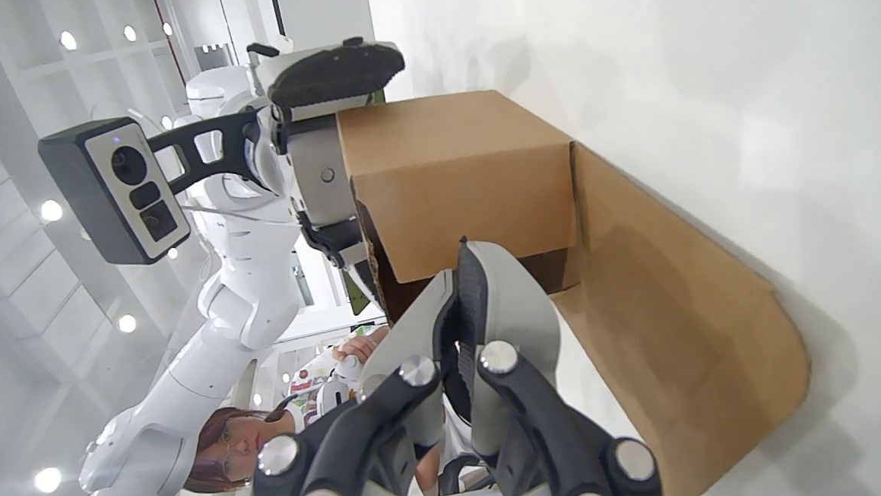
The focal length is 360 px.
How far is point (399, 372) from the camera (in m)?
0.085
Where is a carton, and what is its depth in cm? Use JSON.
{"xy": [693, 343], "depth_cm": 10.0}
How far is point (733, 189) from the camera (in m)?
0.078
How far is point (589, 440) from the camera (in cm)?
6.9
